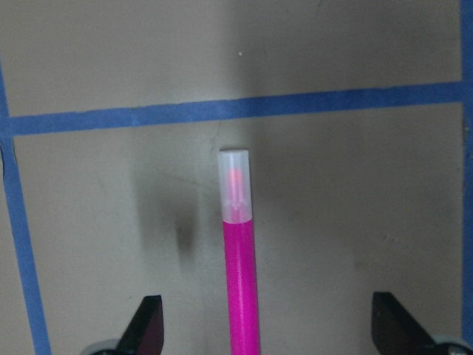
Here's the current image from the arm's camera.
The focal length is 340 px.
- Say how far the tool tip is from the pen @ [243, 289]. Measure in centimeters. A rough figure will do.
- 2 cm
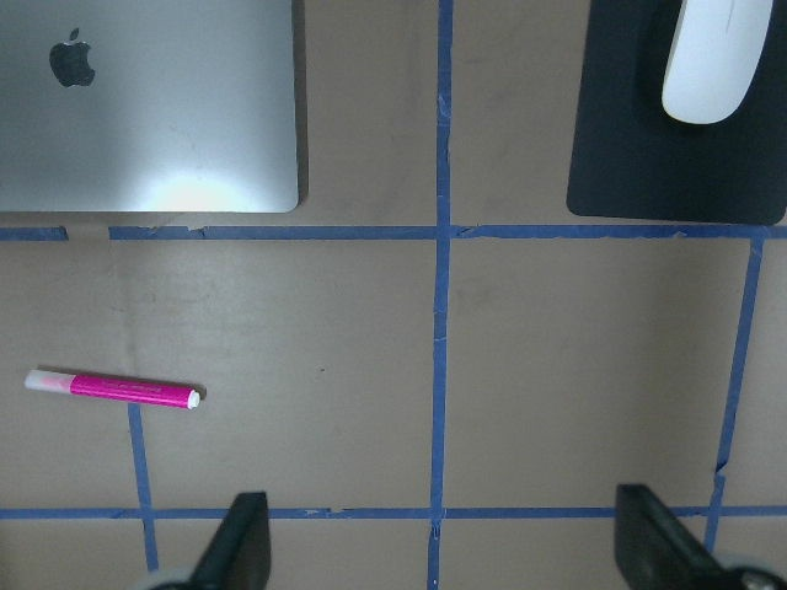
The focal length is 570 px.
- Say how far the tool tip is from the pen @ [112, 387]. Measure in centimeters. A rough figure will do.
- 37 cm
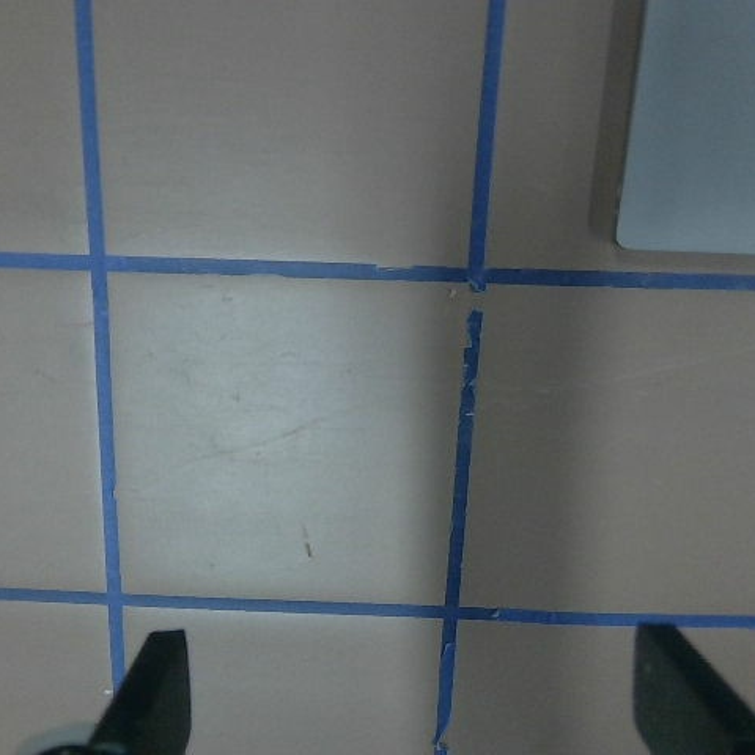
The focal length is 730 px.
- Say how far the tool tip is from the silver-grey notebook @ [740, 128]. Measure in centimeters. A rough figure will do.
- 39 cm
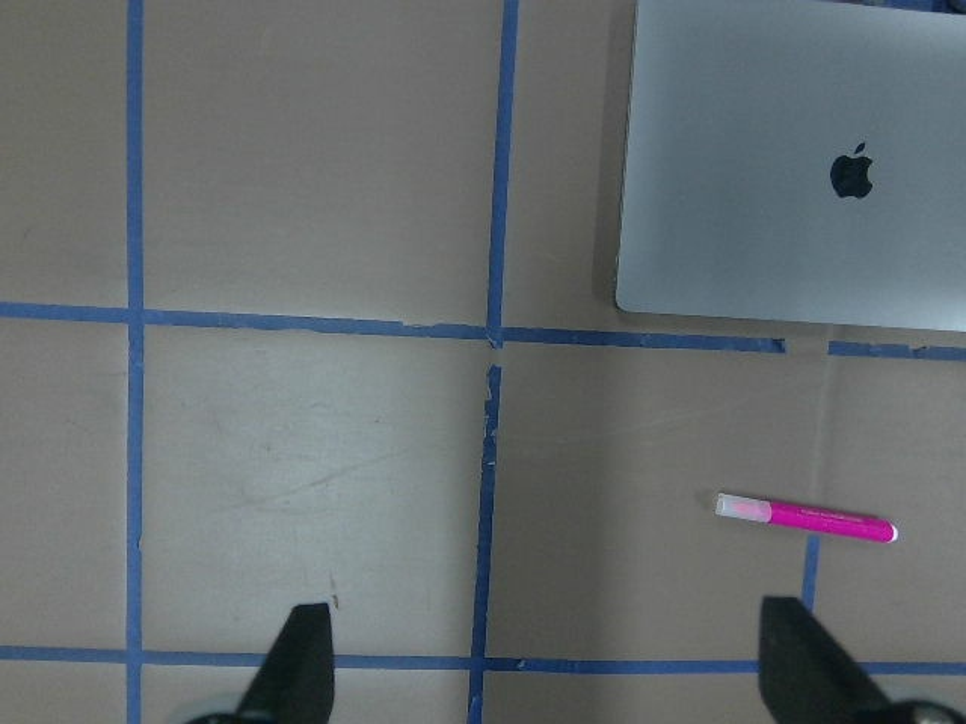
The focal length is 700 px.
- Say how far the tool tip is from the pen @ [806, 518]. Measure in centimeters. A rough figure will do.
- 40 cm
